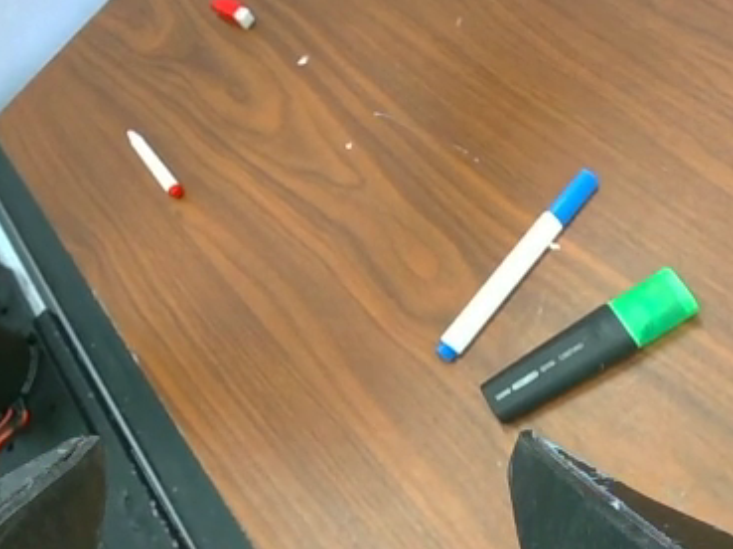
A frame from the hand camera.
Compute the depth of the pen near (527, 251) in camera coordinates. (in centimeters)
Roughly 40.9 cm.
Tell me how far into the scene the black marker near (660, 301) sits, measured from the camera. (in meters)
That's 0.361 m.
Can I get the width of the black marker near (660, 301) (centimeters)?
I'd estimate 2.6 cm.
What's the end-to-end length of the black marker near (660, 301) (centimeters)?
About 10.5 cm, I think.
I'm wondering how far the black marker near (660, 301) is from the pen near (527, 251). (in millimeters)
Close to 75 mm.
